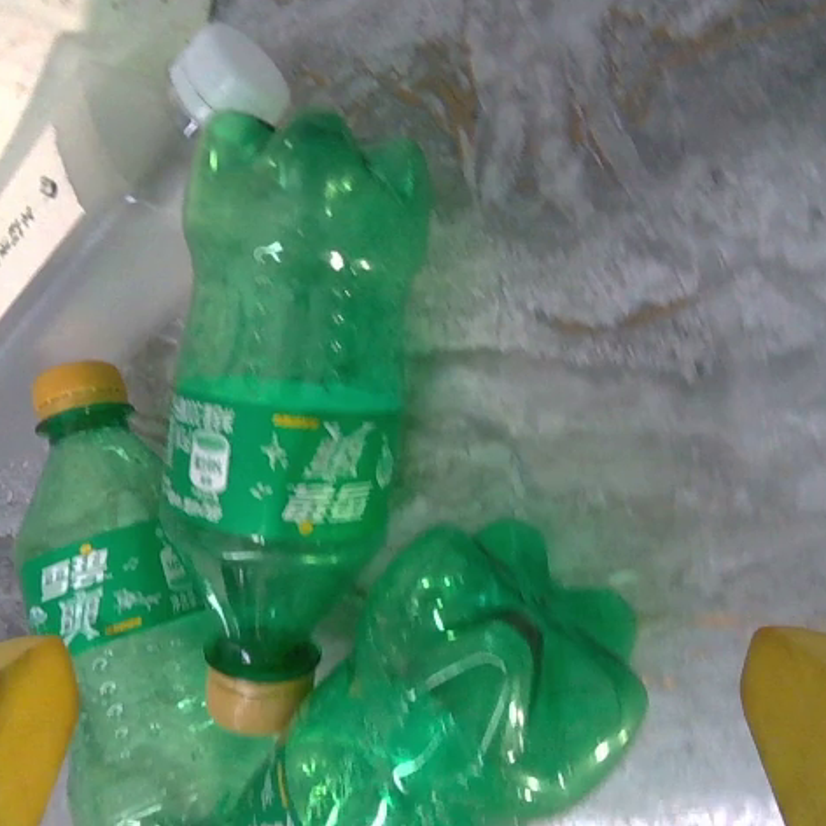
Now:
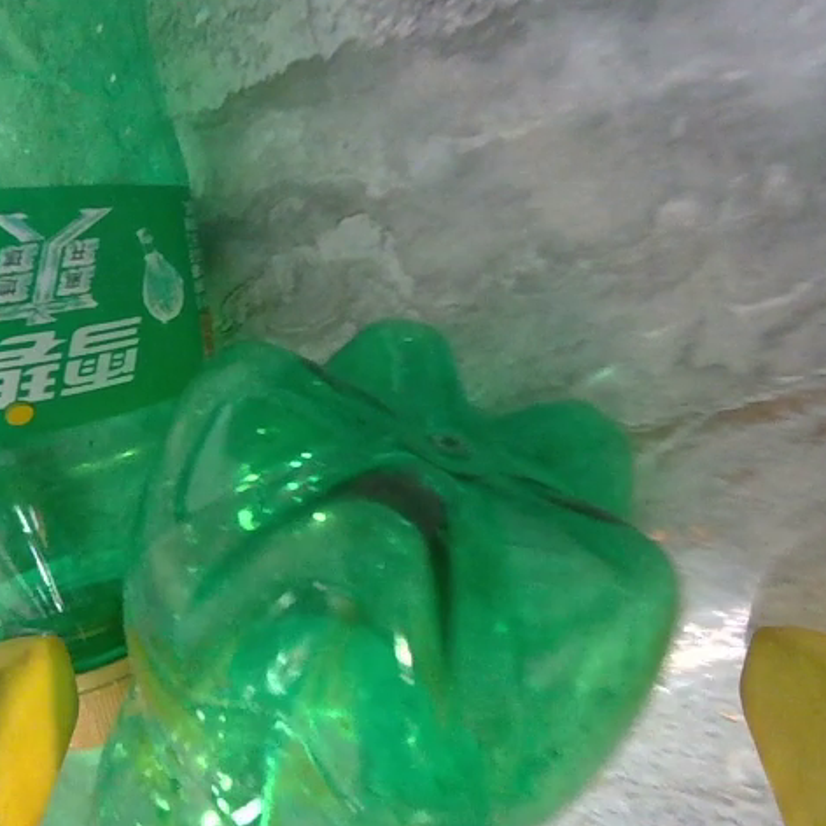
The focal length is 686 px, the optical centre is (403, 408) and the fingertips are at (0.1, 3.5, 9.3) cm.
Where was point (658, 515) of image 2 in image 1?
[647, 666]
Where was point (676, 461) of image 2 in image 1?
[662, 636]
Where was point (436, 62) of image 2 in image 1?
[567, 375]
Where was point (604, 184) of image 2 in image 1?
[649, 470]
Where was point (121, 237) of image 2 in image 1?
[375, 440]
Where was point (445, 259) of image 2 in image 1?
[548, 482]
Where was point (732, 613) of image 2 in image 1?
[673, 738]
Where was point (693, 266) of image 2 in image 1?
[690, 529]
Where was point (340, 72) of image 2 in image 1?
[508, 362]
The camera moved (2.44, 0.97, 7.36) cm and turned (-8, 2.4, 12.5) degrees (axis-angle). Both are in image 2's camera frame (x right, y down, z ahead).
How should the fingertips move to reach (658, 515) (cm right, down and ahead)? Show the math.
Match in image 1: (647, 666)
Lens distortion: small, but there's too little parallax to triangulate reliably
Depth ~ 9.9 cm
Right of the camera = (x - centre x) * depth / focal length = (658 - 403) * 9.9 / 686 = 3.7 cm
Down from the camera = (y - centre y) * depth / focal length = (515 - 408) * 9.9 / 686 = 1.5 cm
Offset = (right, down, depth) - fingertips = (3.7, 1.5, 9.9) - (0.1, 3.5, 9.3) = (3.6, -2.0, 0.6) cm
Is that point where the fingertips would close? maybe
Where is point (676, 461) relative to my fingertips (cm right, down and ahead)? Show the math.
Match in image 1: (662, 636)
Lens distortion: small, but there's too little parallax to triangulate reliably
Depth ~ 9.6 cm
Right of the camera = (x - centre x) * depth / focal length = (676 - 403) * 9.6 / 686 = 3.8 cm
Down from the camera = (y - centre y) * depth / focal length = (461 - 408) * 9.6 / 686 = 0.7 cm
Offset = (right, down, depth) - fingertips = (3.8, 0.7, 9.6) - (0.1, 3.5, 9.3) = (3.7, -2.8, 0.3) cm
Is that point where the fingertips would close? no
